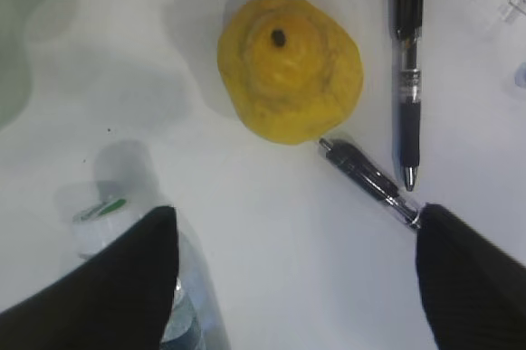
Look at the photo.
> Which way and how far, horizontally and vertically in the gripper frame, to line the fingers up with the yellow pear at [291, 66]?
0.2 centimeters to the left / 3.1 centimeters up
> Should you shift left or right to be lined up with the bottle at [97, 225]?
left
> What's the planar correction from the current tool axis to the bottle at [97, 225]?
9.5 centimeters to the left / 5.2 centimeters down
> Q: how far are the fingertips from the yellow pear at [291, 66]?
7.2 centimeters
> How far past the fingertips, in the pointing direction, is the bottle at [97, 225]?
8.2 centimeters
